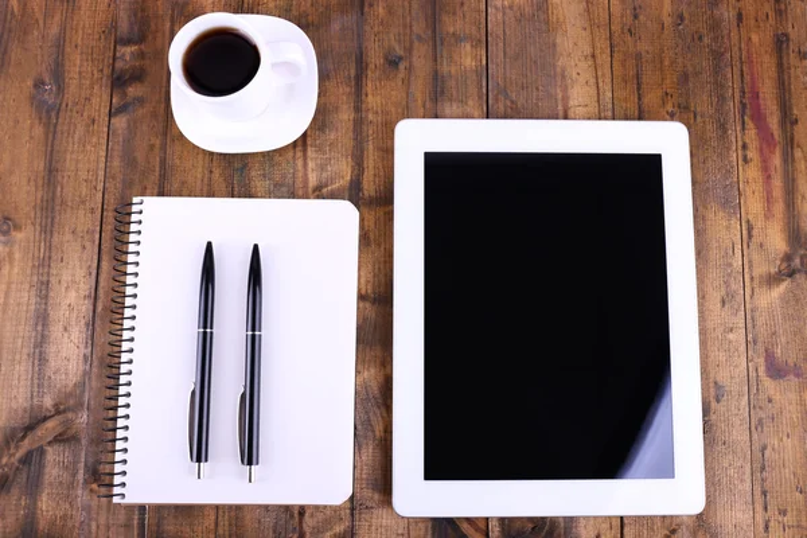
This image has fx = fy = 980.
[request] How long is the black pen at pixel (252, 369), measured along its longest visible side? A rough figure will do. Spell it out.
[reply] Fourteen centimetres.
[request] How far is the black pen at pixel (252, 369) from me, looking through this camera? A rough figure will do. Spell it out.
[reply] Sixty centimetres.
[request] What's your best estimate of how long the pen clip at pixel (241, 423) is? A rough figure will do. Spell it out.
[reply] Five centimetres.
